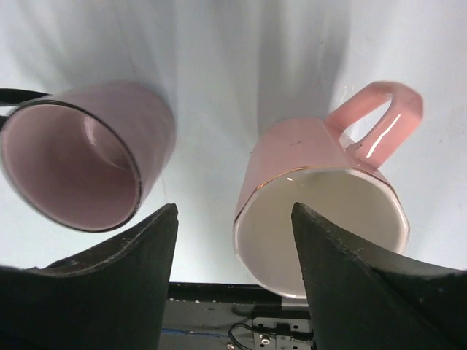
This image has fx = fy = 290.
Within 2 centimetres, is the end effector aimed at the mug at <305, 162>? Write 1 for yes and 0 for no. 0
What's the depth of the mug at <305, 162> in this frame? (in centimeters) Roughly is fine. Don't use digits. Thirteen centimetres.
